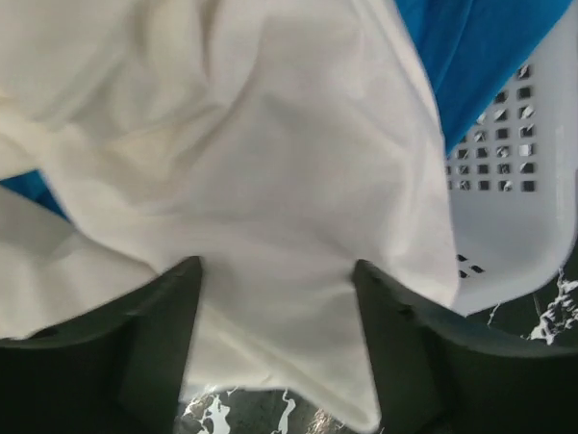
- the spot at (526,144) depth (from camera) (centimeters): 20.8
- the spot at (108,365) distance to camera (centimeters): 6.5
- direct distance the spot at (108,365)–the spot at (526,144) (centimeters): 22.7
